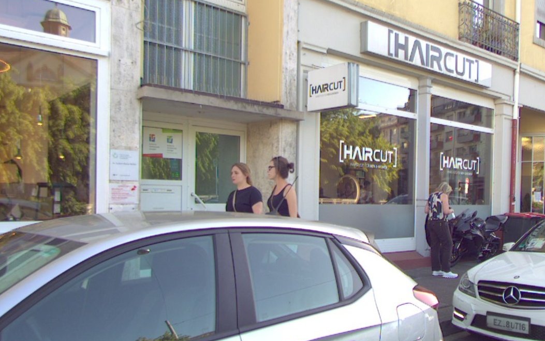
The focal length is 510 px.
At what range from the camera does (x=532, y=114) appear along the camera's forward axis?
49.3 ft

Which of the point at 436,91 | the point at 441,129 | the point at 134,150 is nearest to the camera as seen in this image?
the point at 134,150

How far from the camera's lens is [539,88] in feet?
41.9

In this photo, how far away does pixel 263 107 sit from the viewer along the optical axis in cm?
732

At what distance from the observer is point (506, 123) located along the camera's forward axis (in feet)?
38.6

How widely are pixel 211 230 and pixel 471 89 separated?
10.4 metres

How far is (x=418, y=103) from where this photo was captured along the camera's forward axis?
10.0 m

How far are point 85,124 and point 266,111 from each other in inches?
95.3

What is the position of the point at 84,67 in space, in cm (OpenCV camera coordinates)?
(-252, -133, 721)

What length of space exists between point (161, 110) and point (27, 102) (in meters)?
3.58

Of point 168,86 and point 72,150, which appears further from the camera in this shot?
point 72,150

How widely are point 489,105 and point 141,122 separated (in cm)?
841

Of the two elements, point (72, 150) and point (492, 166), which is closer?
point (72, 150)

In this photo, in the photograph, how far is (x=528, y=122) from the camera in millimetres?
15106

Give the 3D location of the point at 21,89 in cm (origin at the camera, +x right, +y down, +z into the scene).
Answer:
(-471, -145, 1014)

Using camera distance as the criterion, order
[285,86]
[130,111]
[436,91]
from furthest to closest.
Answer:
[436,91]
[285,86]
[130,111]

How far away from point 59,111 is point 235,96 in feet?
9.64

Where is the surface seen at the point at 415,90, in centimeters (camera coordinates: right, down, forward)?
(286, -154, 1021)

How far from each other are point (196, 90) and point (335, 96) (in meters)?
2.05

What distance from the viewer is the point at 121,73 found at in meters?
6.31

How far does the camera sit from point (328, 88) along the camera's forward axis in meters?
7.67

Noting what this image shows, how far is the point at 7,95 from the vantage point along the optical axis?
36.4ft

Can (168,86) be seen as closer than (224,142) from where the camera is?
Yes
